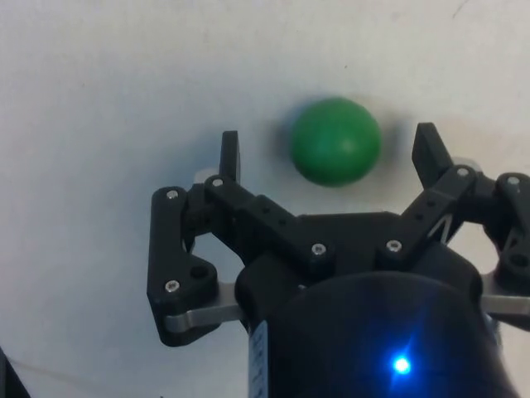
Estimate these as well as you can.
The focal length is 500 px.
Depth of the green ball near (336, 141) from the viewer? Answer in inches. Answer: About 9.0 inches
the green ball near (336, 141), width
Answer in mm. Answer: About 43 millimetres
